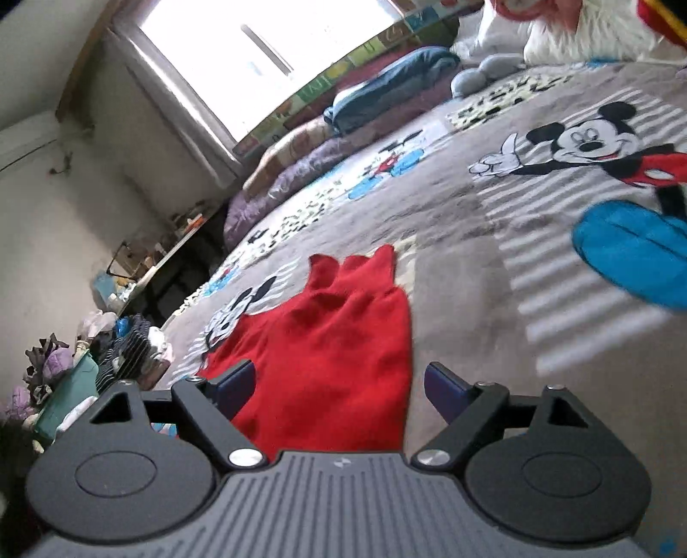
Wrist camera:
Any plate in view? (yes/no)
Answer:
no
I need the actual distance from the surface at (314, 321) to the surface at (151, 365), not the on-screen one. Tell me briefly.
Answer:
Roughly 54.8 centimetres in a straight line.
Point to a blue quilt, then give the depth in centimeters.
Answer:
(387, 95), 101.4 centimetres
